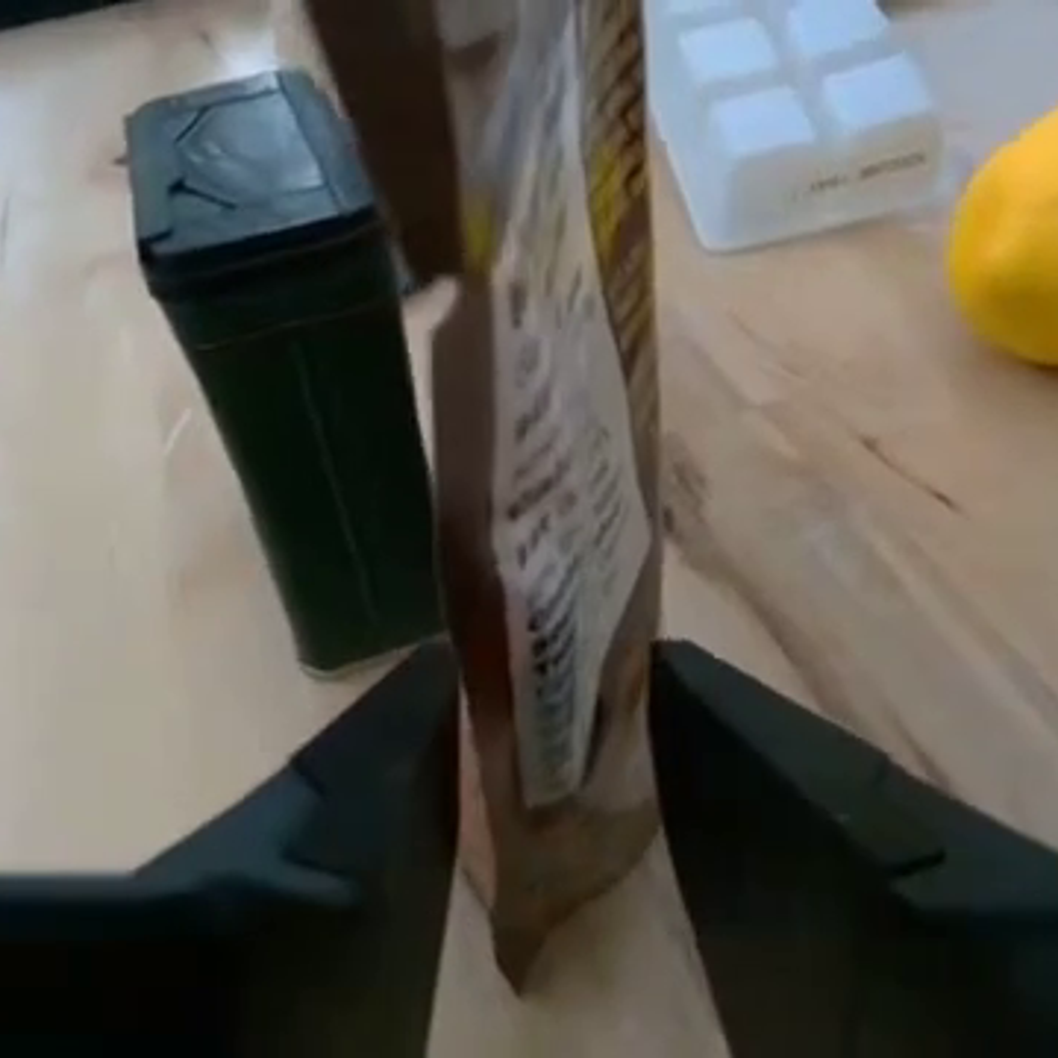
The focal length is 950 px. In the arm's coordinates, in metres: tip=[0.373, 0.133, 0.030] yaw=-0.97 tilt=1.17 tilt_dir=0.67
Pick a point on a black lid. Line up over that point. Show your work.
Black lid: at (248, 177)
Where the gripper would land: (567, 687)
Offset right in the picture: about -0.033 m
Offset up in the picture: about 0.054 m
Picture right, in the arm's axes = (cos(yaw), sin(yaw)) = (cos(-0.97), sin(-0.97)) = (0.565, -0.825)
Picture up, in the arm's axes = (-sin(yaw), cos(yaw)) = (0.825, 0.565)
Move = offset right * picture right + offset up * picture up = -0.033 * (0.565, -0.825) + 0.054 * (0.825, 0.565) = (0.026, 0.058) m
New position = tip + move = (0.373, 0.133) + (0.026, 0.058) = (0.399, 0.191) m
Distance to move = sqrt(0.026^2 + 0.058^2) = 0.064 m
Lined up to begin with (within 0.02 m)? 0.064 >= 0.02, so no
